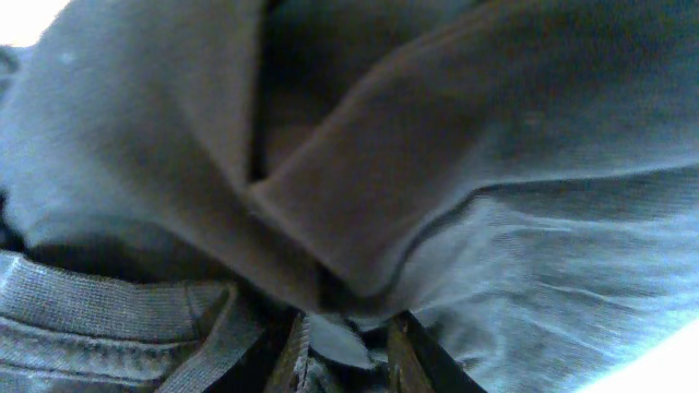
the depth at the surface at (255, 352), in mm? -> Around 66 mm.
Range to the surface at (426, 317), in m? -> Roughly 0.105 m from the viewpoint.
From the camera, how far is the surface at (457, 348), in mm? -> I'd say 110 mm.
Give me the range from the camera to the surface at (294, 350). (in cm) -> 8.3 cm or so.
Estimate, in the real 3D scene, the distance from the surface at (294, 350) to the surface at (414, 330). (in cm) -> About 2.9 cm, straight-line.
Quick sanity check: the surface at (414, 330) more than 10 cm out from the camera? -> no
